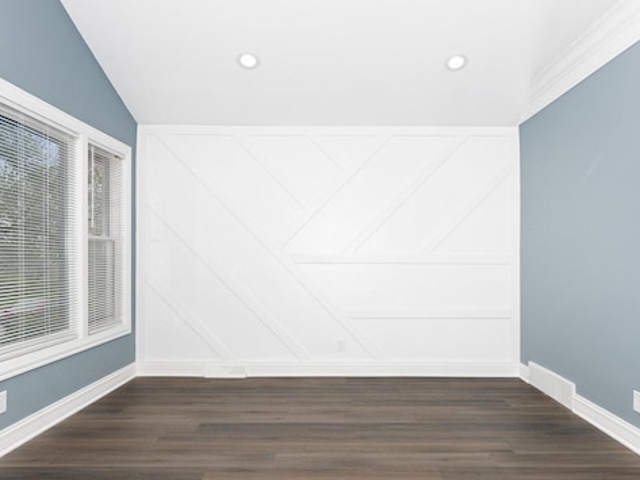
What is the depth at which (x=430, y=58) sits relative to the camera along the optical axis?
13.3 feet

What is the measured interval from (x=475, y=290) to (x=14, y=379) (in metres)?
3.78

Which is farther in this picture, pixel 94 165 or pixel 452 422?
pixel 94 165

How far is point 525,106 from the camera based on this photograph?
455 centimetres

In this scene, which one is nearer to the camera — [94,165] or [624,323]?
[624,323]

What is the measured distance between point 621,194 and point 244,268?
3.15 m

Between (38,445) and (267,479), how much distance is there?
146 centimetres

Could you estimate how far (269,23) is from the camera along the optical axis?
147 inches

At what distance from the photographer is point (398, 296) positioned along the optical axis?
16.0 feet

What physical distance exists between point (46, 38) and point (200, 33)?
3.37 feet

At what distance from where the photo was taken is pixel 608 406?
3257 millimetres

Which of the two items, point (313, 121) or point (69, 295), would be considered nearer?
point (69, 295)

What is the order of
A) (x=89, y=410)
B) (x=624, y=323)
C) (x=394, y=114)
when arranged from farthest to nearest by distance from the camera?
(x=394, y=114) > (x=89, y=410) > (x=624, y=323)

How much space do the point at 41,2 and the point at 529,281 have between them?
4345 millimetres

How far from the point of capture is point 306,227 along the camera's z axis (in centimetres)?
488

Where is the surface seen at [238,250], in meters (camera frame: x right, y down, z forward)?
(-0.77, 0.10, 4.88)

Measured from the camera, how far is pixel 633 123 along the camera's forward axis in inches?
120

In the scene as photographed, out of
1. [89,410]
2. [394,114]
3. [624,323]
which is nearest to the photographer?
[624,323]

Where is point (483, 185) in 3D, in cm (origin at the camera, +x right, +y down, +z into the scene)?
(155, -51, 486)

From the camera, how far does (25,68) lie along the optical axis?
3.15m

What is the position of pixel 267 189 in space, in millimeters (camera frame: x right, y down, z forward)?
(-502, -476, 4879)

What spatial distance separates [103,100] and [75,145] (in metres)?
0.59

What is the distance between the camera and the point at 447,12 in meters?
3.60
